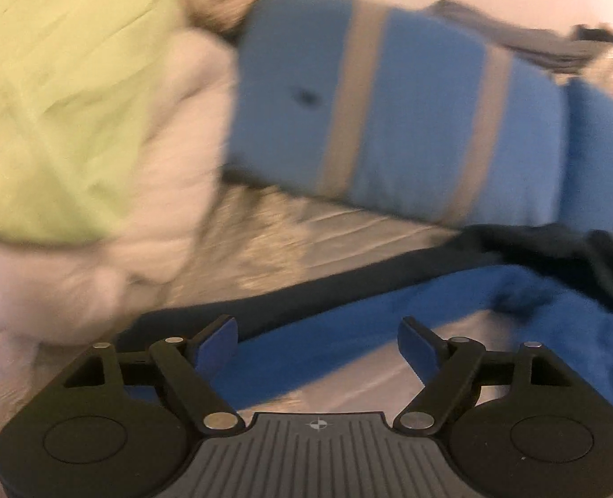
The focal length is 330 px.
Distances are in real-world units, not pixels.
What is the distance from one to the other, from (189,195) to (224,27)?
0.276 meters

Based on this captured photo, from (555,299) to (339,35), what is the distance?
1.531 feet

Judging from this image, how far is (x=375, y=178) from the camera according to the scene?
465 mm

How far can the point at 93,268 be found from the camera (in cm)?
28.3

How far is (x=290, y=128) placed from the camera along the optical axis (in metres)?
0.432

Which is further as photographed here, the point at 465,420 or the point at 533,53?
the point at 533,53

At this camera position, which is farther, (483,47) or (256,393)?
(483,47)

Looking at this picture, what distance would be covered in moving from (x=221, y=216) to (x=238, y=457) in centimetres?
42.5

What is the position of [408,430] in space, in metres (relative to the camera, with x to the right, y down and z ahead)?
(0.020, 0.036, 0.057)

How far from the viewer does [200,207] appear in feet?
1.246

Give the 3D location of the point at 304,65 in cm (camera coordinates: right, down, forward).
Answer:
(-0.5, -24.9, 40.1)

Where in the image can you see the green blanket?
[49,97]

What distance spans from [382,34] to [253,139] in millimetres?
237

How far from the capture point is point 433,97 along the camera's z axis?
40.5 cm

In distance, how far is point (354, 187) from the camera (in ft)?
1.574

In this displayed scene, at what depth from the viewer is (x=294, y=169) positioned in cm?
46.6

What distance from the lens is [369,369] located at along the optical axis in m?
0.319

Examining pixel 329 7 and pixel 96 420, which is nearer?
pixel 96 420

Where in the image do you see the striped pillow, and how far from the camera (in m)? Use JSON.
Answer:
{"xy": [388, 105], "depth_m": 0.415}
